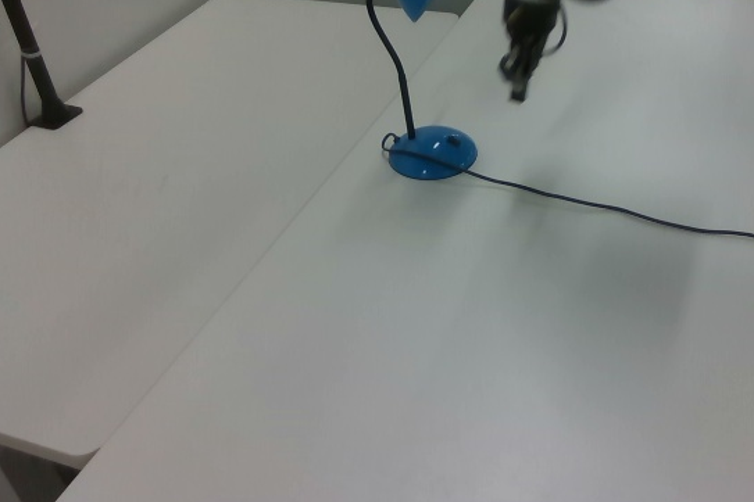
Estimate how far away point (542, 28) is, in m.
1.12
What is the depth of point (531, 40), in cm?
114.8
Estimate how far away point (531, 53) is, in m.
1.16
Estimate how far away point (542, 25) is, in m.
1.11
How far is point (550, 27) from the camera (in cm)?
112.2
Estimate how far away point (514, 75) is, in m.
1.15
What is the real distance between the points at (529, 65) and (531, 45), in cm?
3.3
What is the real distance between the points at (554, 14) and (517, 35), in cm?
5.6
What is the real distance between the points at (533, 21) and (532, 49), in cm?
5.1
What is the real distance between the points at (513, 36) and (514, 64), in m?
0.04
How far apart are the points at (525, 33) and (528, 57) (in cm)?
4.9
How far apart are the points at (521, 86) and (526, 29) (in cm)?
10.7
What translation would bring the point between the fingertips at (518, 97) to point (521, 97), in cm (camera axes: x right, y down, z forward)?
0.3, 0.1, -1.1
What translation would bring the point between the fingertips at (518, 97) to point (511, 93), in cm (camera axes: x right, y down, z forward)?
-1.1, -0.4, -1.7
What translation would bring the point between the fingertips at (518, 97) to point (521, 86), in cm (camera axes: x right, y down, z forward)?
0.1, -1.2, -3.1
